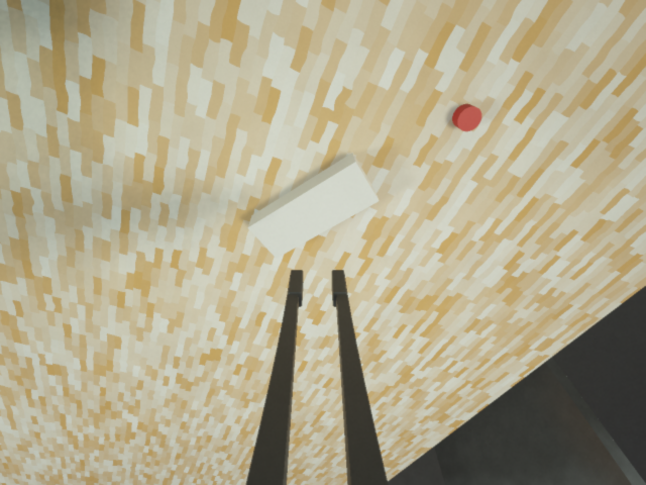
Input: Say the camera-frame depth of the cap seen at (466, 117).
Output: around 9.3 in
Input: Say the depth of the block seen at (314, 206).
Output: around 10.4 in
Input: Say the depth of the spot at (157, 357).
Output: around 16.2 in
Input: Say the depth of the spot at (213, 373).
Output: around 17.1 in
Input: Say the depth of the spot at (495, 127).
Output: around 10.0 in
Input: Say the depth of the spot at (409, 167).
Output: around 10.7 in
